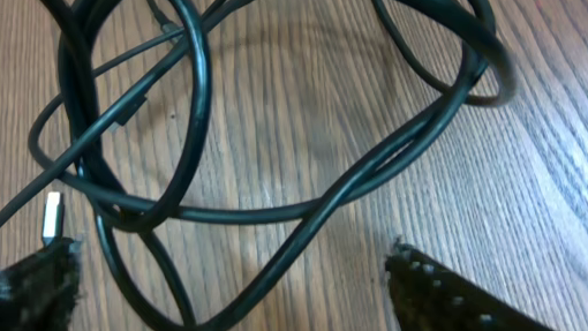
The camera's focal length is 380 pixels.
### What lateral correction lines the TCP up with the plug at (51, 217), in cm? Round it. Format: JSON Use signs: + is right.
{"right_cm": -12}

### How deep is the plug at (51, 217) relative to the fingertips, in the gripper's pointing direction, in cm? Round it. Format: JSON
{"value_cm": 12}

